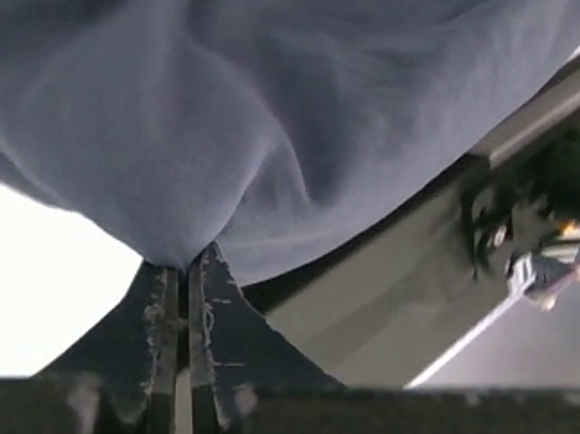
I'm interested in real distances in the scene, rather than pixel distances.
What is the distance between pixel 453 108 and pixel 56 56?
123mm

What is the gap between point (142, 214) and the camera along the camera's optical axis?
14.0 cm

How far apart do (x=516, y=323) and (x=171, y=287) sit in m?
0.49

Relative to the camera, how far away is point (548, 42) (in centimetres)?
20.9

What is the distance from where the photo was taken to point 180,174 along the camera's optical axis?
145 millimetres

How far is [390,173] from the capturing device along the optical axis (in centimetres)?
18.5

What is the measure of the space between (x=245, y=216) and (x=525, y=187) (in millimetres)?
373

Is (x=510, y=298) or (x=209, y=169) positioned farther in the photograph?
(x=510, y=298)

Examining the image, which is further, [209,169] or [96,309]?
[96,309]

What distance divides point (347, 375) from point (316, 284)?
2.95 inches

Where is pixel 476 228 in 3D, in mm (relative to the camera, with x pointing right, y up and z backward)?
(118, -6, -476)

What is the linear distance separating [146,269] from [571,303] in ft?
1.84

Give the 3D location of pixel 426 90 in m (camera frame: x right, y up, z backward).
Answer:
(0.035, 0.033, -0.187)

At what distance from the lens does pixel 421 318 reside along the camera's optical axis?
47.5cm

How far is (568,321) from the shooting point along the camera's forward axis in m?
0.63

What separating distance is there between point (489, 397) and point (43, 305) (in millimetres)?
280

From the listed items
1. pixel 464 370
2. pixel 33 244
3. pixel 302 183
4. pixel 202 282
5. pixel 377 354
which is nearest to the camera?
pixel 202 282

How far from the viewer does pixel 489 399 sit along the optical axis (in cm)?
3.6

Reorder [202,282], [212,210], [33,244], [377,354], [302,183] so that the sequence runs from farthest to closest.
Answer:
[377,354] > [33,244] > [302,183] > [212,210] > [202,282]

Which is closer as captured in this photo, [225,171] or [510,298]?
[225,171]

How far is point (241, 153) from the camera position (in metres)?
0.15

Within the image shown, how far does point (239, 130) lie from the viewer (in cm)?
15.7

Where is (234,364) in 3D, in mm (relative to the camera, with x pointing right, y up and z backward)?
(-7, -17, -83)
